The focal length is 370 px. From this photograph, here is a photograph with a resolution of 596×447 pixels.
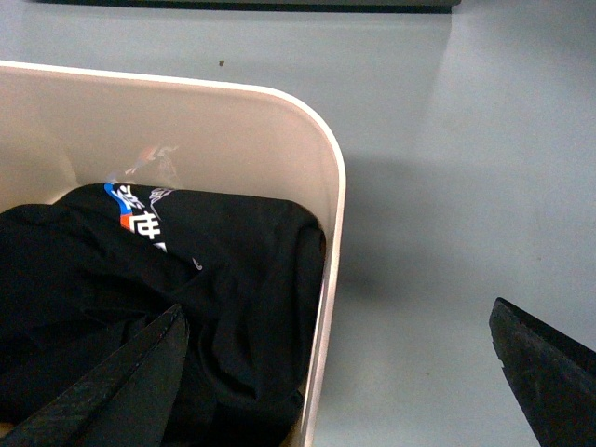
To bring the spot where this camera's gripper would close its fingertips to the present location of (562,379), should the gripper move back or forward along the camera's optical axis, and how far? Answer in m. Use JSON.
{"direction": "back", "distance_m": 0.026}

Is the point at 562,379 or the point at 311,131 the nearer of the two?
the point at 562,379

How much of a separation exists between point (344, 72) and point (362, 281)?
0.26 metres

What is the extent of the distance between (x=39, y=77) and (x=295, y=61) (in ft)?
1.02

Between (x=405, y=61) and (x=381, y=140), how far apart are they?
10.9cm

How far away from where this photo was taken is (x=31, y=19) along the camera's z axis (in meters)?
0.51

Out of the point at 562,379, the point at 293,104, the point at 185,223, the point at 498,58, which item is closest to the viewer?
the point at 562,379

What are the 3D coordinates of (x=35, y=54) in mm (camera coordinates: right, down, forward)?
(-353, -234, 494)

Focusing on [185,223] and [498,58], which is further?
[498,58]

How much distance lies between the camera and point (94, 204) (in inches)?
15.21

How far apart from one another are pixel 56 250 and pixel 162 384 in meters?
0.34

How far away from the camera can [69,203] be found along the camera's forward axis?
1.256 feet

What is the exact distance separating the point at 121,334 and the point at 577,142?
1.656 ft

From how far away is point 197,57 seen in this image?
473 mm

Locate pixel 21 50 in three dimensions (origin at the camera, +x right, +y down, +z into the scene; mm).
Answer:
(-374, -240, 497)

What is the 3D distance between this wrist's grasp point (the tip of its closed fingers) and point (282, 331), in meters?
0.19

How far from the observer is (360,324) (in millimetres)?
381

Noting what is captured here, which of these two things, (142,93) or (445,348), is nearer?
(142,93)

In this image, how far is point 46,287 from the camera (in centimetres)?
35.1

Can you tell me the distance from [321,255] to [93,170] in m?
0.24

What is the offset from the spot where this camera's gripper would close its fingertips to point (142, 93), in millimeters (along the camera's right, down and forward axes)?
(-97, -100, 111)

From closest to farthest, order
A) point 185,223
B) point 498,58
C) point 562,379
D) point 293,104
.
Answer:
point 562,379 < point 293,104 < point 185,223 < point 498,58

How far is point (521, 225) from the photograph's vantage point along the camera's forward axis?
0.39m

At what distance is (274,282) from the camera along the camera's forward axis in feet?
0.95

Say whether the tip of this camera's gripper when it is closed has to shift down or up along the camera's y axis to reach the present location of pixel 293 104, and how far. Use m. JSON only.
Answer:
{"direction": "up", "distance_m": 0.085}

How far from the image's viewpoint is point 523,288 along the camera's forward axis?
0.38 m

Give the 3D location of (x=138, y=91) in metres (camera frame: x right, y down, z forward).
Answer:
(-0.091, -0.078, 0.210)
